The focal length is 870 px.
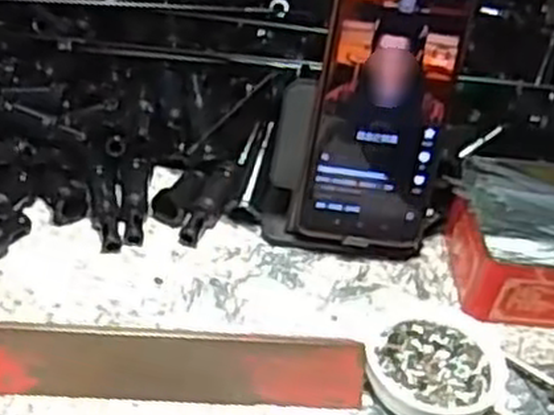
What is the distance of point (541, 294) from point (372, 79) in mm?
159

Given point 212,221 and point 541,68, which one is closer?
point 212,221

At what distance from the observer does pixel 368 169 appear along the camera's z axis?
0.543 meters

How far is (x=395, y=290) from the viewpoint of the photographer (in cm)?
55.1

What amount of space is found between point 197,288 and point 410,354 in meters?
0.131

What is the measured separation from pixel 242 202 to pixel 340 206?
0.213 ft

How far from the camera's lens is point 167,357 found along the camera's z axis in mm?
464

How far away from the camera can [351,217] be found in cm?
54.9

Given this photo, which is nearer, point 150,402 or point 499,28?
point 150,402

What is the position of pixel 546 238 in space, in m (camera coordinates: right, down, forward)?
(0.168, 0.020, 0.570)

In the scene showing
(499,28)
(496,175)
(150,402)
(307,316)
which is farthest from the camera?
(499,28)

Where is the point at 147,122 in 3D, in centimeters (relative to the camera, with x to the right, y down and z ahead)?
(-8.7, -5.7, 57.6)

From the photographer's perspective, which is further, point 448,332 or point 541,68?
point 541,68

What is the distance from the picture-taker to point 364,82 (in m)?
0.528

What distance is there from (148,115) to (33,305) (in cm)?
15.7

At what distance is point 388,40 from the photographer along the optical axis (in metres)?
0.521

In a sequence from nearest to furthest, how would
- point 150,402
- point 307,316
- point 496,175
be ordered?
point 150,402 < point 307,316 < point 496,175

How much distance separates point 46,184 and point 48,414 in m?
0.180

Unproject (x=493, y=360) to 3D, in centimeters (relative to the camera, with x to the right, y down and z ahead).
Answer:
(11.7, 8.4, 48.9)

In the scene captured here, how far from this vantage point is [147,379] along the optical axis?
461mm

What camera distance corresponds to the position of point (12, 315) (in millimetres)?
491

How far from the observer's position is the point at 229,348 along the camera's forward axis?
472 millimetres
